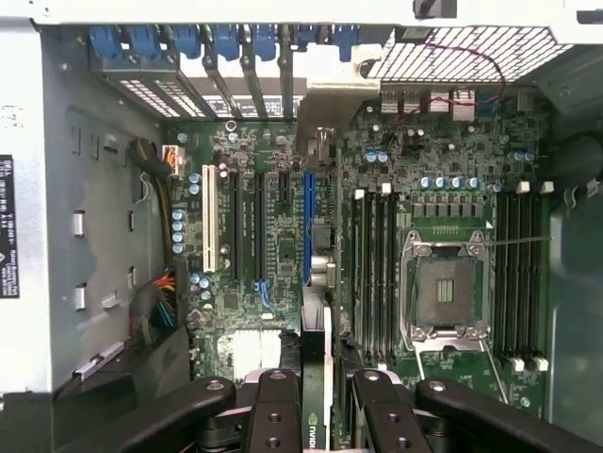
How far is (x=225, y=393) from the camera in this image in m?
0.094

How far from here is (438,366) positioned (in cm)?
31.8

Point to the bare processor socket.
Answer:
(444, 288)

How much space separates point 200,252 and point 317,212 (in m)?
0.103

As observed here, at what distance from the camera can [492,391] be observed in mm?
321

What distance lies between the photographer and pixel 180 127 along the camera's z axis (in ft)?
1.008

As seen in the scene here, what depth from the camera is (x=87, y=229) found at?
0.198 metres

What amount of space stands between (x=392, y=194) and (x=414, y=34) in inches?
5.52

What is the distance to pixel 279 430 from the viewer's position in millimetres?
77

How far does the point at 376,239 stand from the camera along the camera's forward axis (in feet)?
1.022

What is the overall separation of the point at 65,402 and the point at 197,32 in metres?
0.191

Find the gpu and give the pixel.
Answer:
(315,419)

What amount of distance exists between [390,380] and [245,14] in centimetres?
15.3

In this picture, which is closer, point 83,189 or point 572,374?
point 83,189

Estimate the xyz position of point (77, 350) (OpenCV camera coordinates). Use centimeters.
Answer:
(-11.4, 6.1, 18.8)

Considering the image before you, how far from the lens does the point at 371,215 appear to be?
31.0 centimetres

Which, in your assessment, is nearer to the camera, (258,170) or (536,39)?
(536,39)

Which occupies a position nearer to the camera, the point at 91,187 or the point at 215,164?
the point at 91,187

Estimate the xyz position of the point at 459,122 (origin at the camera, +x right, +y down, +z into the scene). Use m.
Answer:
(0.133, -0.091, 0.309)
